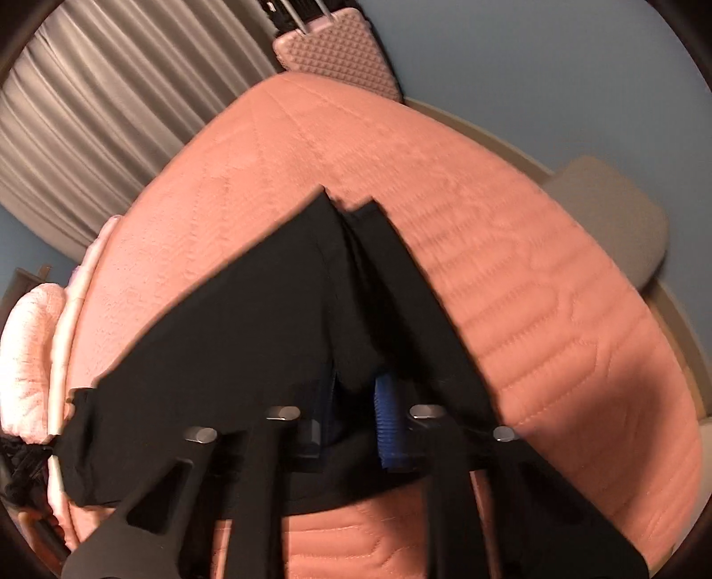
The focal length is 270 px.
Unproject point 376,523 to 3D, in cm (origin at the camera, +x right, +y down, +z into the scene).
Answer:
(1.2, 11.1, 9.5)

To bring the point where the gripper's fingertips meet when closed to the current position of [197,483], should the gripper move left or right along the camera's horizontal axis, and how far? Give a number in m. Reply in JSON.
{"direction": "left", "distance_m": 0.036}

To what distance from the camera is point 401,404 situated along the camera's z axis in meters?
0.083

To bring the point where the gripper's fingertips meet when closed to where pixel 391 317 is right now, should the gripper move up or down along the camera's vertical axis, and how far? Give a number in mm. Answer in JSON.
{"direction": "up", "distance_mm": 23}

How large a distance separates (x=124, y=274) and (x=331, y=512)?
2.087 ft

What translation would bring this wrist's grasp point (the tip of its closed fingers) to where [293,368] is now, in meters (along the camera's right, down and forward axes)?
(-0.034, 0.008, 0.021)

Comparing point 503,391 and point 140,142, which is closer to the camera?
point 503,391

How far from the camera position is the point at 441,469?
0.052 metres

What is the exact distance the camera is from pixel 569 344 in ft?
0.323

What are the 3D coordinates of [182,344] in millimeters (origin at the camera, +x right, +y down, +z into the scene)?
(-150, 48, 208)

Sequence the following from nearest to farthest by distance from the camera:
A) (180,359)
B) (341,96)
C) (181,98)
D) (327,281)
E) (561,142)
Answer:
(327,281), (180,359), (341,96), (561,142), (181,98)

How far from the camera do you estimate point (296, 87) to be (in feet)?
1.726

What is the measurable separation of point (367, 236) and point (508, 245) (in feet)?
0.286

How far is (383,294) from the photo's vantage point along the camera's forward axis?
146mm

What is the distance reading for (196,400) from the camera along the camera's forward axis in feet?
0.562

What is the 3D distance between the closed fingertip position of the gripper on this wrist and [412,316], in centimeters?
3.8

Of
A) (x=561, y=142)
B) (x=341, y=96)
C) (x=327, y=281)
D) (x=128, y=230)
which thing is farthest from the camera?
(x=128, y=230)

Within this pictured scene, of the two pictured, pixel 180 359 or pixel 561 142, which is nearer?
pixel 180 359

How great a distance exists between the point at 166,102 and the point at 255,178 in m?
1.491

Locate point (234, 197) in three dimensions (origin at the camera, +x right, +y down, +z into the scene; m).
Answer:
(-0.150, -0.120, 0.317)

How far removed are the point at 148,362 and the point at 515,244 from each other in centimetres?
33.4

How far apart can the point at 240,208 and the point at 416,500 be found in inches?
12.35

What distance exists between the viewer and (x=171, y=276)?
0.302m

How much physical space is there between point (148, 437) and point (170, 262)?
24.2 cm

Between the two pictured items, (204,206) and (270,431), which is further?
(204,206)

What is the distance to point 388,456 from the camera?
6.5 cm

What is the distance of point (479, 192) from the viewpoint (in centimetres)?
16.2
